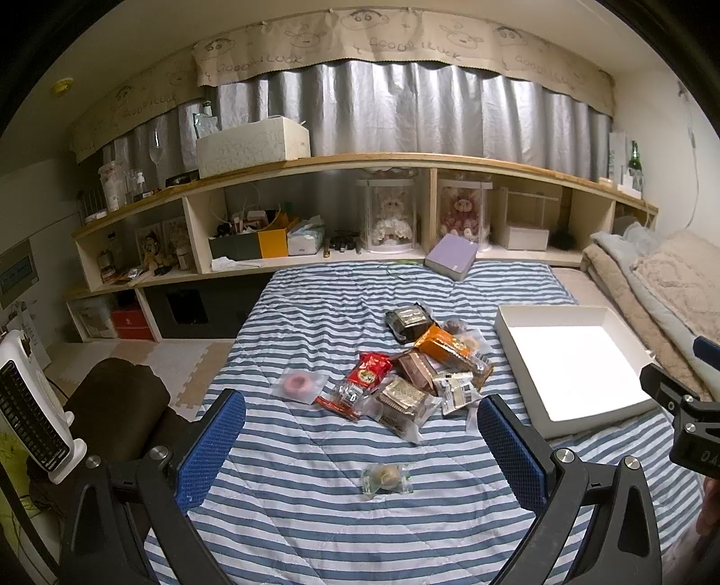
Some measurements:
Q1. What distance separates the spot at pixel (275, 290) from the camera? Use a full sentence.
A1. From the viewpoint of this photo, the spot at pixel (275, 290) is 24.4 inches away.

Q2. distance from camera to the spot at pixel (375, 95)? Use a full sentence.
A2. The spot at pixel (375, 95) has a depth from the camera of 29.7 inches.

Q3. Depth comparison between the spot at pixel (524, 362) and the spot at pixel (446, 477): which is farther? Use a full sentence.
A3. Depth comparison of the spot at pixel (524, 362) and the spot at pixel (446, 477): the farther is the spot at pixel (524, 362).

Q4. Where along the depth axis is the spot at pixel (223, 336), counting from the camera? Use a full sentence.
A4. The distance from the camera to the spot at pixel (223, 336) comes out to 38.5 inches.

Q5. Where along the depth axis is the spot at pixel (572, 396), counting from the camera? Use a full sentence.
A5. From the viewpoint of this photo, the spot at pixel (572, 396) is 12.5 inches away.

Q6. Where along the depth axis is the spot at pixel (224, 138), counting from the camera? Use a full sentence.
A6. From the viewpoint of this photo, the spot at pixel (224, 138) is 22.6 inches away.

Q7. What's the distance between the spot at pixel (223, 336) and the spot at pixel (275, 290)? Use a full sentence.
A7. A string stretched from the spot at pixel (223, 336) to the spot at pixel (275, 290) would measure 19.8 inches.

